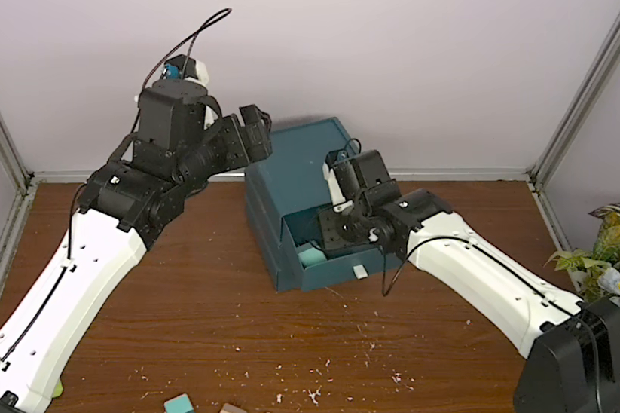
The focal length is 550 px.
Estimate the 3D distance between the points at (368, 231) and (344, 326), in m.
0.378
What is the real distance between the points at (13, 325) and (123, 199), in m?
0.146
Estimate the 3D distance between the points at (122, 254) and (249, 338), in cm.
52.5
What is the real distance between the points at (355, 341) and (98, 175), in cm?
60.9
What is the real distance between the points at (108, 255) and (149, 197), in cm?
6.7
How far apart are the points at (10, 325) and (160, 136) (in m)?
0.220
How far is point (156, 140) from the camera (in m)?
0.543
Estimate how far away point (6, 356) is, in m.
0.448
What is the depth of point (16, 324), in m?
0.462
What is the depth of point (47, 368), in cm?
45.8
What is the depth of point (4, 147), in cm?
117.7
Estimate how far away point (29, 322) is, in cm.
46.0
